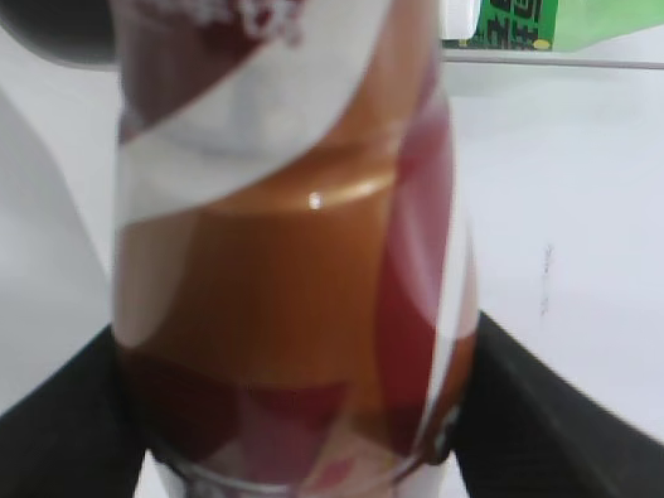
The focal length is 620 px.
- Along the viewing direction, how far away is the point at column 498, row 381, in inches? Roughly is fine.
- 4 inches
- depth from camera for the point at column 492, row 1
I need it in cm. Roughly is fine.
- 31 centimetres
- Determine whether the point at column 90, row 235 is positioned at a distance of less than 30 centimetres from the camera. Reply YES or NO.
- YES
